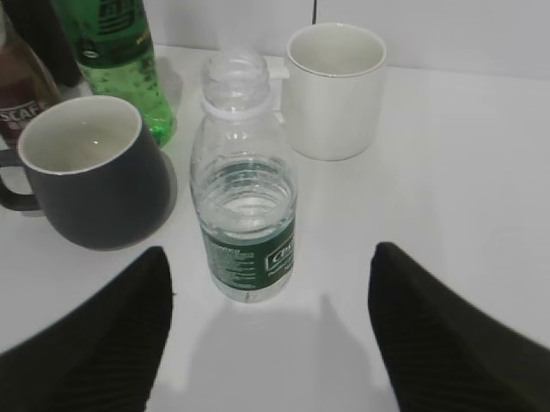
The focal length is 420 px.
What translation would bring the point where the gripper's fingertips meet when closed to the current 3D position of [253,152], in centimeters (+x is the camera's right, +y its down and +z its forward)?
(-1.0, -4.3, 7.5)

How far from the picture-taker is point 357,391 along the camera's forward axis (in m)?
0.246

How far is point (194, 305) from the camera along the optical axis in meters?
0.282

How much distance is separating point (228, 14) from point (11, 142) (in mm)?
250

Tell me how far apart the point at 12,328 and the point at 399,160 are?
0.314 meters

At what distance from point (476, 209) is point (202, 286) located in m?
0.215

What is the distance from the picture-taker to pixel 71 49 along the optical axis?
0.305 meters

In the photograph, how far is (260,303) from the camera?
0.282m

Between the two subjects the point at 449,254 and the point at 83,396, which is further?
the point at 449,254

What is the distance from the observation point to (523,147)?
1.215ft

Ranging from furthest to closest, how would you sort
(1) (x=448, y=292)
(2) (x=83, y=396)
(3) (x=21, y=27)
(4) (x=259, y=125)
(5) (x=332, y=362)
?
(3) (x=21, y=27), (5) (x=332, y=362), (4) (x=259, y=125), (1) (x=448, y=292), (2) (x=83, y=396)

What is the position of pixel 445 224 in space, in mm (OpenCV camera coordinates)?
(127, 26, 319)

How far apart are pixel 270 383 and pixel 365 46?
0.875 ft

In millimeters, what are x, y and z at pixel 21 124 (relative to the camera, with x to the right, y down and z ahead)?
(-197, -51, 329)

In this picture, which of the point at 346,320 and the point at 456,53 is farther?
the point at 456,53

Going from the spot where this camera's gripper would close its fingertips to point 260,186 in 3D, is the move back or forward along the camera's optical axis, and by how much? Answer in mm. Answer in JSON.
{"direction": "forward", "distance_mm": 87}

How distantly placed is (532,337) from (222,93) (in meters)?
0.241

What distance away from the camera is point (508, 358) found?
0.219 feet

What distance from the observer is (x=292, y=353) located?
26.1 cm

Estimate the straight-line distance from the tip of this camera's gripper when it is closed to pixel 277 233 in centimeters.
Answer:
10.6

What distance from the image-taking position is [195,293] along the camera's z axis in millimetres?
287

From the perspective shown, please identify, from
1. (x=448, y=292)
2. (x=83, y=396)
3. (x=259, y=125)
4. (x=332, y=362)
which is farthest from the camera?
(x=332, y=362)

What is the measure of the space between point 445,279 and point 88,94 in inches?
14.67

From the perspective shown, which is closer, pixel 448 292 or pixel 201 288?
pixel 448 292

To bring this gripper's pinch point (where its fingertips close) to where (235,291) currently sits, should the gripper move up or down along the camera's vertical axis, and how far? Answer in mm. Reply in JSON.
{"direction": "down", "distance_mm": 38}

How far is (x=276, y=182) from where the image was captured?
21.3cm

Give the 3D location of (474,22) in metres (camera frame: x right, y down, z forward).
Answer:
(0.192, -0.163, 0.413)
